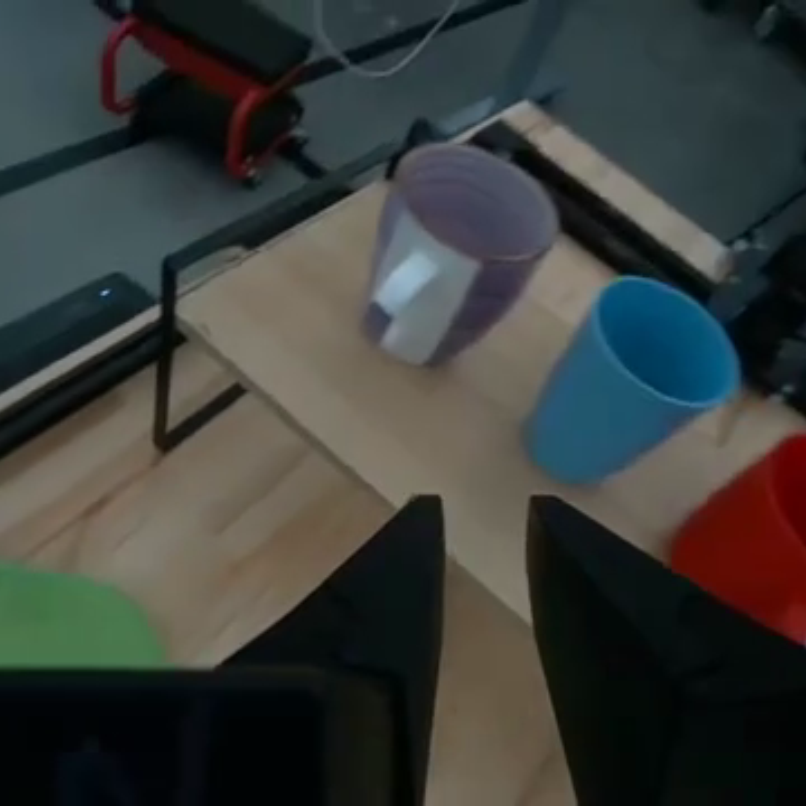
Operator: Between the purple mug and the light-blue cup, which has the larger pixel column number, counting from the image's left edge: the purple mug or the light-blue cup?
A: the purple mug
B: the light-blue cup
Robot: B
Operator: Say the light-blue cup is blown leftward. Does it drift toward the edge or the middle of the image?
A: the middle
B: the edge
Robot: A
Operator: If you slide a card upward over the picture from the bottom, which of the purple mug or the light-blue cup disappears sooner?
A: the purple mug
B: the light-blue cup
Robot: B
